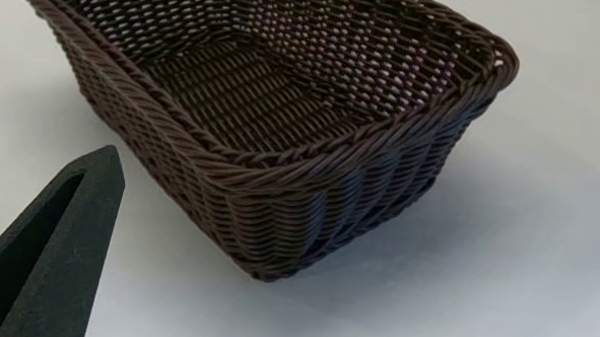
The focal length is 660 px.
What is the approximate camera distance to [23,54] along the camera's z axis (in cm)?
54.5

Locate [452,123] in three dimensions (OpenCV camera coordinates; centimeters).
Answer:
(7.3, -2.1, 31.4)

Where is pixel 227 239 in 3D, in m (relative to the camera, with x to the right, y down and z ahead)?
(-0.036, 0.035, 0.324)

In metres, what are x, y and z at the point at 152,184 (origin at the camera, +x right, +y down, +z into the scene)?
(-0.091, 0.010, 0.406)

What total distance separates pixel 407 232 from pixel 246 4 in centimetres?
24.3

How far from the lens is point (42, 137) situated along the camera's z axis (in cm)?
45.0

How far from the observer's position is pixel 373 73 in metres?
0.424

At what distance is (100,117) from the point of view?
46.1 centimetres

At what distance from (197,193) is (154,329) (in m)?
0.069

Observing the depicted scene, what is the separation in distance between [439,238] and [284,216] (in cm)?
11.4

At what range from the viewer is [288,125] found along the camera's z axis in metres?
0.432

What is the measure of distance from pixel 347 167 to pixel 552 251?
0.487 ft

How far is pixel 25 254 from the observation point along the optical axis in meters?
0.096

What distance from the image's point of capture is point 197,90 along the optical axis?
467mm

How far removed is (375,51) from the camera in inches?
16.53

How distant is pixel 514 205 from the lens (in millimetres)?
387
